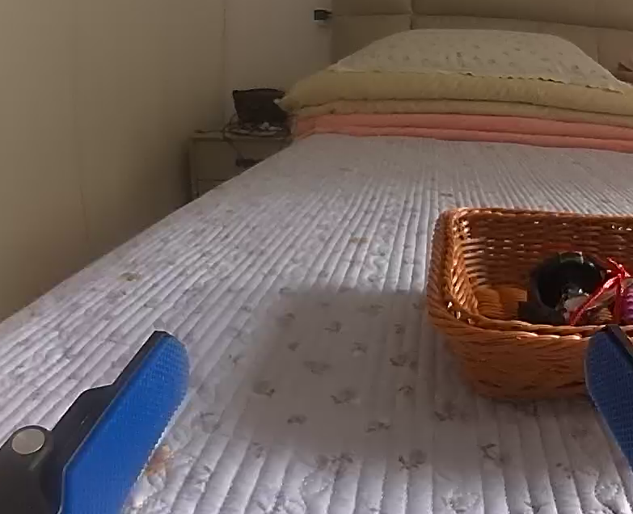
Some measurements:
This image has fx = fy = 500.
The camera depth at point 328,144 is 102.8 cm.
The camera depth at point 381,351 is 30.8 cm.
The depth of point 547,81 is 102.8 cm.
In this photo, of point 118,331 and point 202,47, the one closer to the camera is point 118,331.
The range from the camera to point 157,207 is 165.1 cm.
